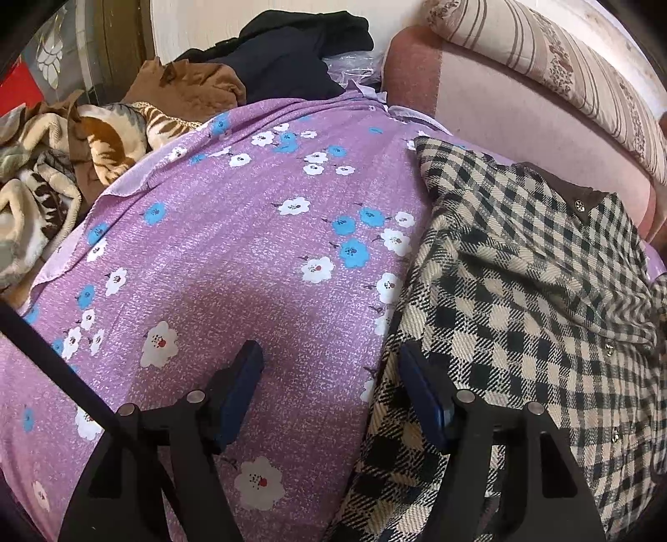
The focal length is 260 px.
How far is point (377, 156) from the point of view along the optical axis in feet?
0.82

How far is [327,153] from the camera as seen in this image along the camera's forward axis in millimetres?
244

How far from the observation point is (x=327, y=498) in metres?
0.08

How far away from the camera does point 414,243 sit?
0.17 meters

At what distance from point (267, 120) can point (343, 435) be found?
12.44 inches

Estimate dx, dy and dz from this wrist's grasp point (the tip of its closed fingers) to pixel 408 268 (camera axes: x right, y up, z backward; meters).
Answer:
(0.050, 0.041, -0.029)

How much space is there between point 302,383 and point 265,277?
66 millimetres

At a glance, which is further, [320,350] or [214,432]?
[320,350]

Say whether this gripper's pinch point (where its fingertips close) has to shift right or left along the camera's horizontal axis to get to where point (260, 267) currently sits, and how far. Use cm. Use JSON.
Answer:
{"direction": "left", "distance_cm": 4.3}

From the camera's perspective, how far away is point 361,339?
0.13 meters

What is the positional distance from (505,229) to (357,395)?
180mm

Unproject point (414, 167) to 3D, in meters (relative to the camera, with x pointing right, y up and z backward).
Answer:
(0.088, 0.116, -0.243)

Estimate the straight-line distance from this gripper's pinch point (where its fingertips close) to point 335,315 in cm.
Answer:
1.6

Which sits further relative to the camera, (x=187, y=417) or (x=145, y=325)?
(x=145, y=325)

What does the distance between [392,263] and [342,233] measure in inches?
1.58

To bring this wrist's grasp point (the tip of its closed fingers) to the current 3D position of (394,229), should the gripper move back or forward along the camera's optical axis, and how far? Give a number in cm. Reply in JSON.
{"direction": "forward", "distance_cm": 5.1}

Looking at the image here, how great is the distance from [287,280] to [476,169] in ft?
0.70

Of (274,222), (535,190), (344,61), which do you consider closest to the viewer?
(274,222)

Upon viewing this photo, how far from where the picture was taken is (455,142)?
1.051 feet

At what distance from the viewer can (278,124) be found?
0.27m

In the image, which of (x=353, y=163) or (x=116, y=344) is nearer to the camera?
(x=116, y=344)

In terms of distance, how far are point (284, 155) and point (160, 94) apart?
10.24 inches

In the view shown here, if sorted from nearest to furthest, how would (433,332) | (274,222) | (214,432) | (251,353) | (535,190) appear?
(214,432), (251,353), (433,332), (274,222), (535,190)

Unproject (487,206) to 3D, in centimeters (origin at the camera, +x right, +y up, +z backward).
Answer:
(13.9, 6.3, -19.0)

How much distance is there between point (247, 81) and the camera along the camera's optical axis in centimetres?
28.2

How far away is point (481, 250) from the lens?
0.499 feet

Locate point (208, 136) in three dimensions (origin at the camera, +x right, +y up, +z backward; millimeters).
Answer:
(-129, 148, -216)
